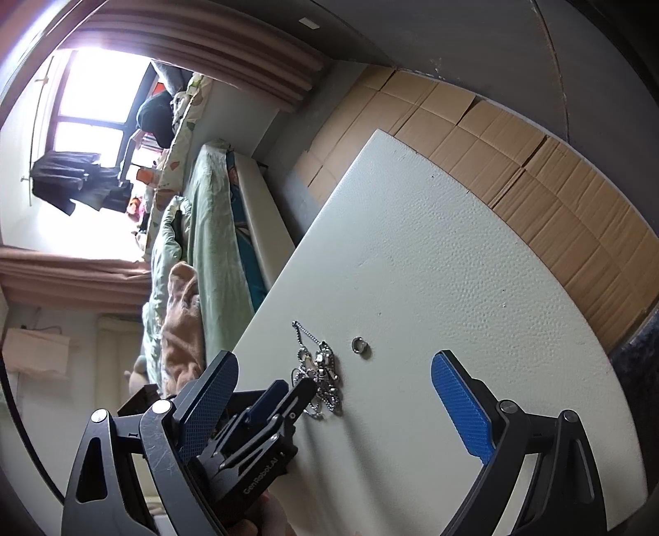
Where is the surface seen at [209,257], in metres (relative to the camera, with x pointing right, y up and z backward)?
(-0.333, 0.073, -0.624)

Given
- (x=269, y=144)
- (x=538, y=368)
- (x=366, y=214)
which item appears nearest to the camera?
(x=538, y=368)

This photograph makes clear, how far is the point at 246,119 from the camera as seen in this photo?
1.278 metres

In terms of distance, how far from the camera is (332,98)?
1.053 meters

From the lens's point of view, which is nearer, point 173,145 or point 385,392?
point 385,392

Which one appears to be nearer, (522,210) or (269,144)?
(522,210)

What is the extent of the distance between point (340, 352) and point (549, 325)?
0.522ft

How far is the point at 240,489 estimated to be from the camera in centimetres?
11.2

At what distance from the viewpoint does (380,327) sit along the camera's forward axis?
0.179 meters

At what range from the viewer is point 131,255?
168.3cm

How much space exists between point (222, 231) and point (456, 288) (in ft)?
2.435

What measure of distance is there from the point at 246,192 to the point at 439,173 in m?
1.011

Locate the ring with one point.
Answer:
(361, 345)

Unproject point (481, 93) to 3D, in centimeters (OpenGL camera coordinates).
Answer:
(42.9, 55.2, -48.4)

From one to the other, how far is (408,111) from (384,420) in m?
0.908

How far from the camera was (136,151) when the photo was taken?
1551mm

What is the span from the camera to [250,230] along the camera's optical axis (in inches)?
33.11

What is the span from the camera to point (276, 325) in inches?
11.41
